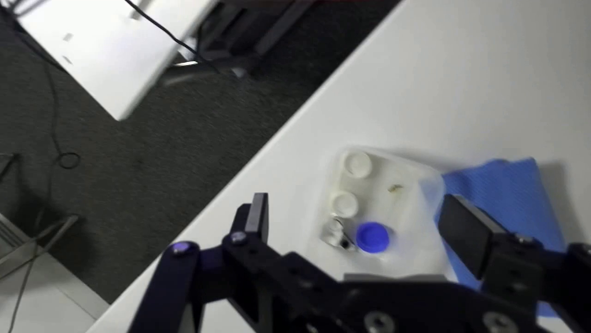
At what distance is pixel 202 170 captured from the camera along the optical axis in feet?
4.902

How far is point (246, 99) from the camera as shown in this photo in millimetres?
1326

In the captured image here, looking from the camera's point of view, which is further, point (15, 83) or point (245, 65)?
point (15, 83)

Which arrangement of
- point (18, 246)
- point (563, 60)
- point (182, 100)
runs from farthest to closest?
point (18, 246) → point (182, 100) → point (563, 60)

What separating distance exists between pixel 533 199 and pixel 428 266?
143 mm

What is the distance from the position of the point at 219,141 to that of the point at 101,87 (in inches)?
32.33

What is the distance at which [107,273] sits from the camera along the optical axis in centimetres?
187.4

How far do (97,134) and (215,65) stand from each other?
3.147 feet

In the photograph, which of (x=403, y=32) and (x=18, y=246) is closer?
(x=403, y=32)

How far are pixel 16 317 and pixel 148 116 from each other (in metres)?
1.129

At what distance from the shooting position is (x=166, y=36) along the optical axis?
1.786 ft

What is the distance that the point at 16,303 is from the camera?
1591 mm

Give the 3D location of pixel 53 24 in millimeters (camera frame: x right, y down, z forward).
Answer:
(-416, -243, 577)

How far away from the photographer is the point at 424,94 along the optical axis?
364 millimetres

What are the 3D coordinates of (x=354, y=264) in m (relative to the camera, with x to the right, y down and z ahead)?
(0.076, 0.129, 0.451)

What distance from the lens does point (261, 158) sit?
16.83 inches

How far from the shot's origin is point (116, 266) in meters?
1.841
